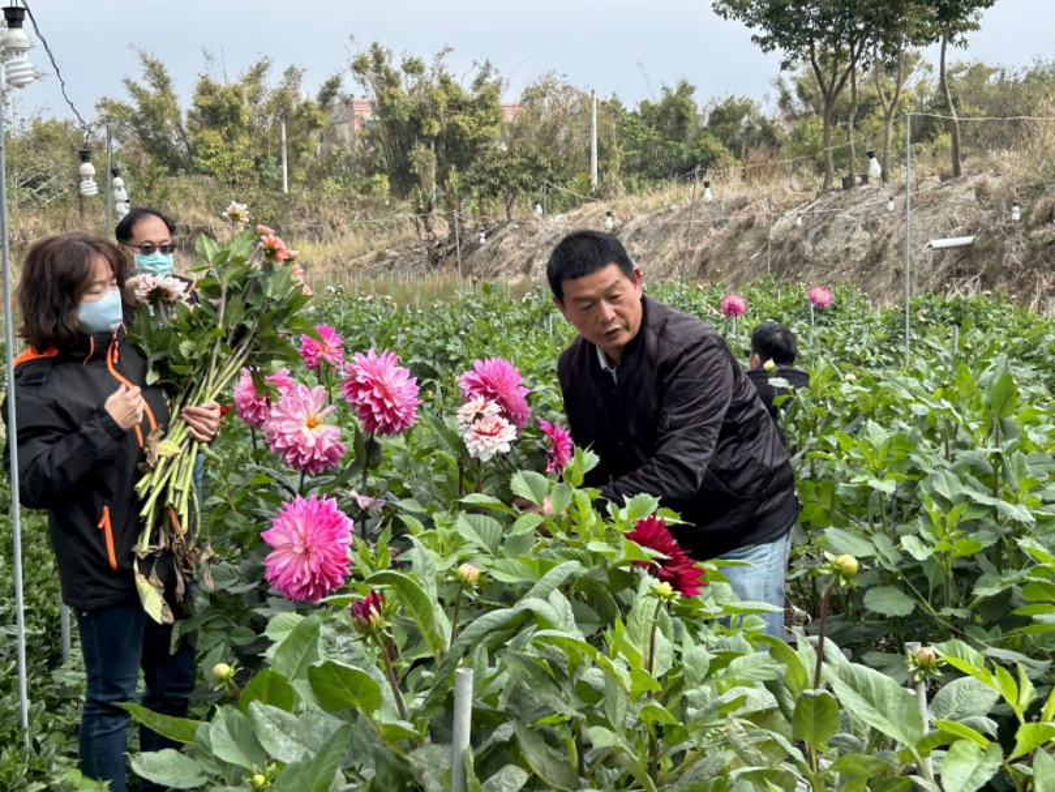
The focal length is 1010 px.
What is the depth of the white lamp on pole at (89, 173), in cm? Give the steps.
Opposite edges: (83, 148), (89, 197)
Physical size ≈ 30.5 cm
Size in pixels = sqrt((89 - 83)^2 + (197 - 148)^2) = 49 px
Distance = focal length * physical size / size in pixels = 1010 * 30.5 / 49 = 628.7 cm
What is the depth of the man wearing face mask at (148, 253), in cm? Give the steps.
Opposite edges: (130, 210), (189, 289)
Physical size ≈ 32.5 cm
Size in pixels = sqrt((189 - 130)^2 + (289 - 210)^2) = 99 px
Distance = focal length * physical size / size in pixels = 1010 * 32.5 / 99 = 331.6 cm
